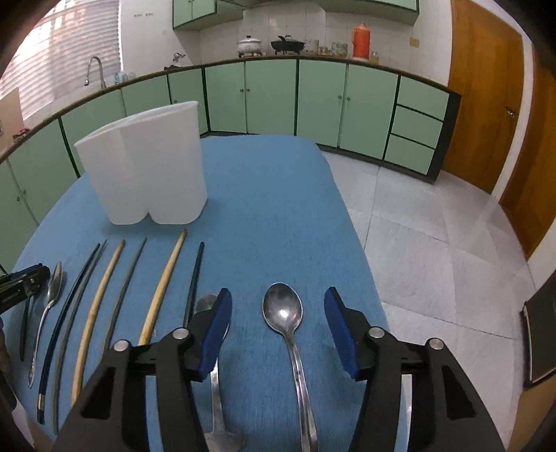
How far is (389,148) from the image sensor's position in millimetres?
1341

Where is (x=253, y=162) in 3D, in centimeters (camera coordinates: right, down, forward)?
(-3.8, -12.0, 33.0)

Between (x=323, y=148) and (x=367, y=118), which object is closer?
(x=367, y=118)

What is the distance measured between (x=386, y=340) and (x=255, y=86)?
1906 mm

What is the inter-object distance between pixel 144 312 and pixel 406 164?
1.74 m

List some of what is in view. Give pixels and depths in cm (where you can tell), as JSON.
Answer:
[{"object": "tiled floor", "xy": [434, 243], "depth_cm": 91.7}, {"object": "white two-compartment holder", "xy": [146, 163], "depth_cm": 16.5}, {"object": "steel spoon", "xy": [283, 309], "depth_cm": 14.8}, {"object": "brown door", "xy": [487, 104]}]

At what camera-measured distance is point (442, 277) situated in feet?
2.52

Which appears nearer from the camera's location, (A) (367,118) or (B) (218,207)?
(B) (218,207)

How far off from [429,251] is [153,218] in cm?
112.7

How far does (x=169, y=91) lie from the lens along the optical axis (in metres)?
1.30

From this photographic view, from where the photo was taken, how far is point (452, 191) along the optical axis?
4.334ft

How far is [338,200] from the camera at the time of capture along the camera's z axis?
0.26 metres

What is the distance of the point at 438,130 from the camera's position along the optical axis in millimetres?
1043

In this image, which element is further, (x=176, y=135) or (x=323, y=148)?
(x=323, y=148)

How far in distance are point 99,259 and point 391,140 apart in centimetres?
169.1

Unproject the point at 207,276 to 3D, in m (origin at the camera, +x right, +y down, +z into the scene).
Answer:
(-0.061, 0.034, 0.176)

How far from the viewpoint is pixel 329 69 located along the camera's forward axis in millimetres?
1132

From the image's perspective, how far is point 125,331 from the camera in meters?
0.13
